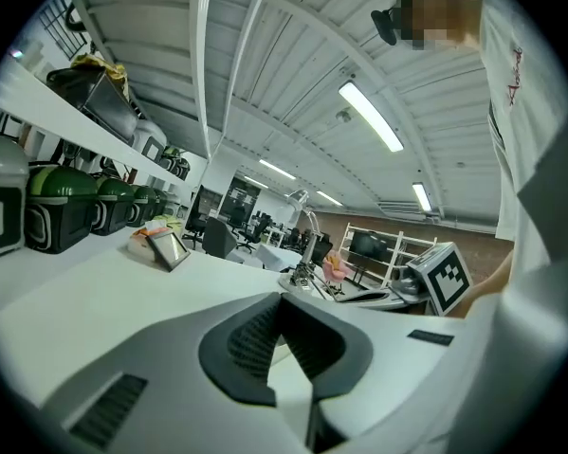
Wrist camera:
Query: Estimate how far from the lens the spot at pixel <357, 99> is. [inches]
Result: Its depth is about 42.7in.
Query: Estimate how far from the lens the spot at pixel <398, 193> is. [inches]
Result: Its depth is about 124.6in.
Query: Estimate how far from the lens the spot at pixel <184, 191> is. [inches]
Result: Its depth is about 137.8in.
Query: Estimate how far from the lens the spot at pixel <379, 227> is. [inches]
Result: Its depth is about 161.1in.
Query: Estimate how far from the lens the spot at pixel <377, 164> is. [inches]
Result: Its depth is about 99.4in.
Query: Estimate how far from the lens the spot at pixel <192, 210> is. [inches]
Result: Its depth is about 85.7in.
